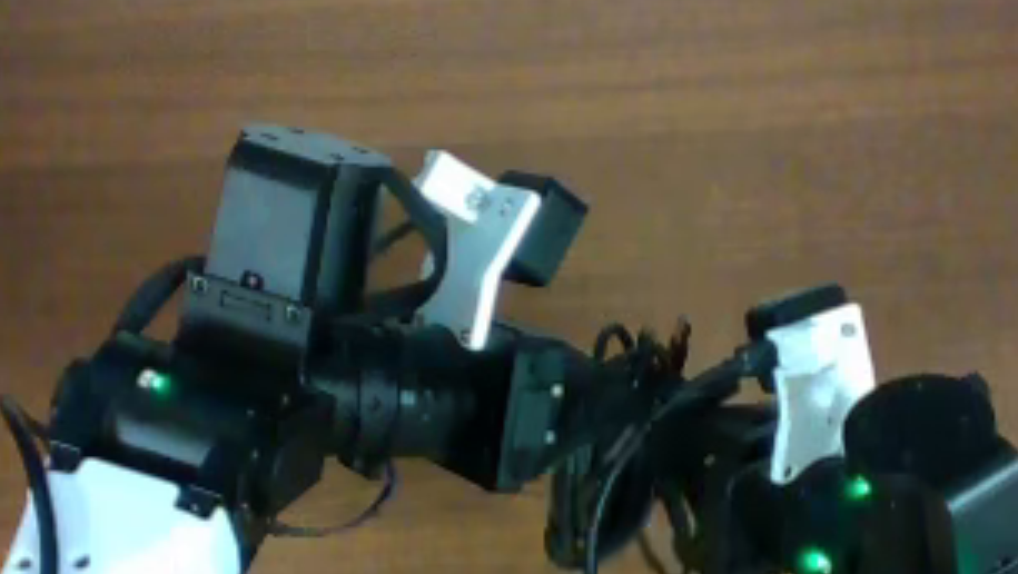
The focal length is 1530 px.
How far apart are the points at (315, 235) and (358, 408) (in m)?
0.080
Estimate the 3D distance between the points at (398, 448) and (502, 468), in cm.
4.4
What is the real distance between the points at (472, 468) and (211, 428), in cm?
15.3
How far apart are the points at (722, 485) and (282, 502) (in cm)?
21.0
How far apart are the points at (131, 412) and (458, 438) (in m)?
0.161
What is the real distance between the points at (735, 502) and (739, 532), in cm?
1.8
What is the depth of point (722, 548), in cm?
67.5
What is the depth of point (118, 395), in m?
0.514
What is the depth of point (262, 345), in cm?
56.0
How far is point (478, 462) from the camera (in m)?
0.633
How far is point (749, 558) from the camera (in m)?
0.691
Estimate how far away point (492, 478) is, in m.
0.624
